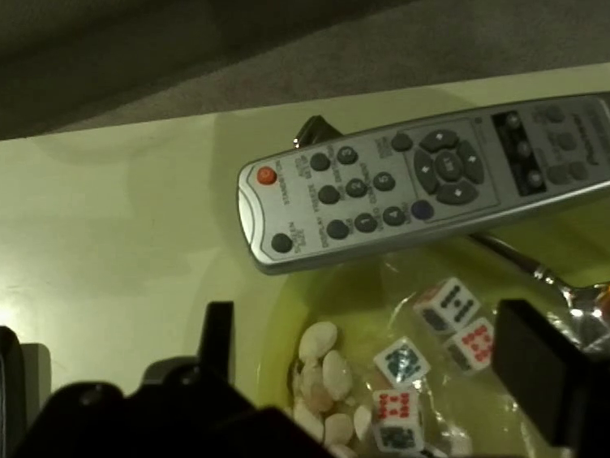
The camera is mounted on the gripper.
(1) distance from camera to pixel (86,14)? Give it in inches. Digits only.
Solution: 42.8
(2) Would you say pixel (491,92) lies more than 30 inches from where the camera is? True or false?
Solution: False.
(3) Let me know the depth of pixel (156,110). Give it in inches. Digits only.
Solution: 51.7
(4) Need to know how much deeper pixel (137,81) is than pixel (69,297). Give it in inches. Digits only.
Solution: 42.5
(5) Determine the distance from pixel (156,110) to pixel (188,222). Give it in inches. Digits only.
Solution: 44.6
(6) Does pixel (242,77) or pixel (188,222) sit farther from the camera?
Solution: pixel (242,77)
